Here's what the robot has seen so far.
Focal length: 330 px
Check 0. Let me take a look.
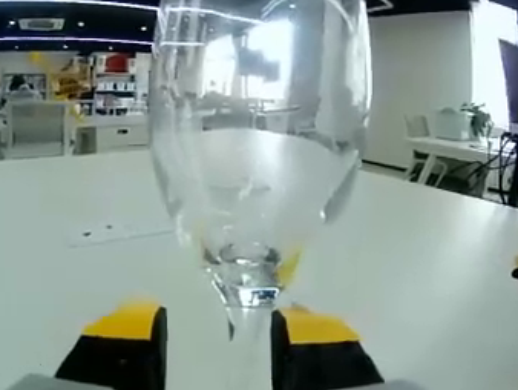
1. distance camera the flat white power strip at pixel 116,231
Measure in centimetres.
~38.5 cm
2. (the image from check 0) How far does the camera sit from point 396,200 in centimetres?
~60.2 cm
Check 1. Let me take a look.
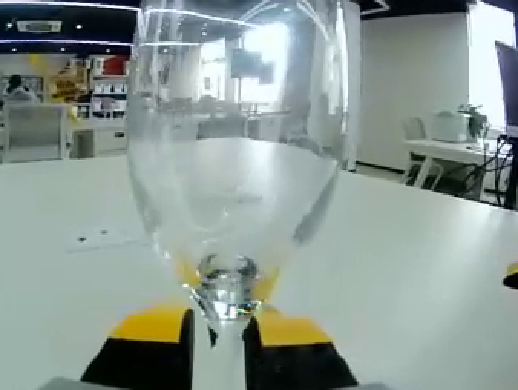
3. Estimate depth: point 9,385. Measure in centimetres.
~13.4 cm
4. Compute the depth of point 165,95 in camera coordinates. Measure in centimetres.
~6.3 cm
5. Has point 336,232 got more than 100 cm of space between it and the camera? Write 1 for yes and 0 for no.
0
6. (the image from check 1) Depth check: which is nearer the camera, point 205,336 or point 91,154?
point 205,336
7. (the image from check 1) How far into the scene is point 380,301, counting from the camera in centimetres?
~28.9 cm
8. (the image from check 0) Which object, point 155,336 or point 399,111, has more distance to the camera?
point 399,111
